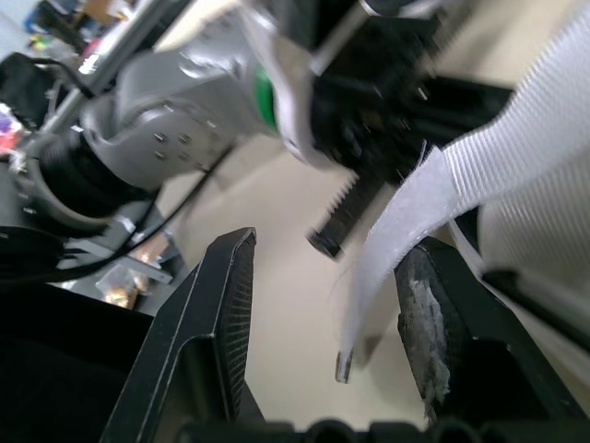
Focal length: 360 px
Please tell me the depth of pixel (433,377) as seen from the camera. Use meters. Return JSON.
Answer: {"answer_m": 0.069}
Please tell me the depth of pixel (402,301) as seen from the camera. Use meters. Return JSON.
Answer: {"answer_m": 0.095}
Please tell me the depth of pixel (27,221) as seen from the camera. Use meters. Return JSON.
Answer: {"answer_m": 0.207}
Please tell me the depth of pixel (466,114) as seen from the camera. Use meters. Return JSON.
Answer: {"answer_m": 0.106}
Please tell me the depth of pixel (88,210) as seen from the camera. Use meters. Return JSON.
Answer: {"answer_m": 0.213}
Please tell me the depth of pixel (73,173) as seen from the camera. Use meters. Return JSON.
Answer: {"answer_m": 0.197}
